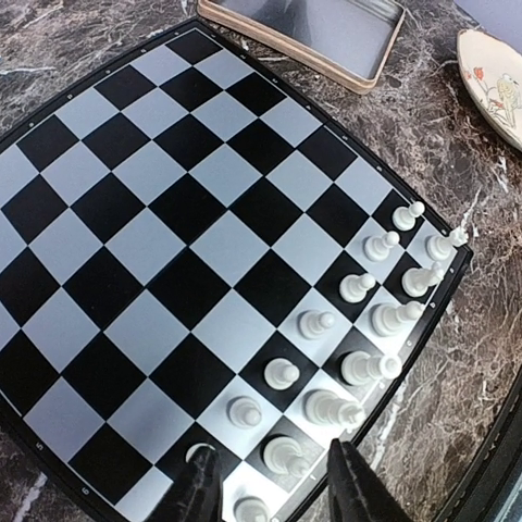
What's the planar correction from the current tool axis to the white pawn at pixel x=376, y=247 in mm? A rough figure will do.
61 mm right and 9 mm up

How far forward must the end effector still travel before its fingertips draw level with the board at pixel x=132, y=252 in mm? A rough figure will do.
Around 110 mm

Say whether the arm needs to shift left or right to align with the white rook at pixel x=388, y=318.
Right

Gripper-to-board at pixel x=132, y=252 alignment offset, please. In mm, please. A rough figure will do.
73 mm left and 16 mm up

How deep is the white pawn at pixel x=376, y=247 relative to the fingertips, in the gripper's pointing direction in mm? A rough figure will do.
Around 136 mm

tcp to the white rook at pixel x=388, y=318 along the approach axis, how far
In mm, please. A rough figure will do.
Around 107 mm

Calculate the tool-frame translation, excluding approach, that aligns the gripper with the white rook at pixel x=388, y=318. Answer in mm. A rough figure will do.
65 mm right and 22 mm down

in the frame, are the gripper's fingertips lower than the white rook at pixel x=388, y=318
Yes

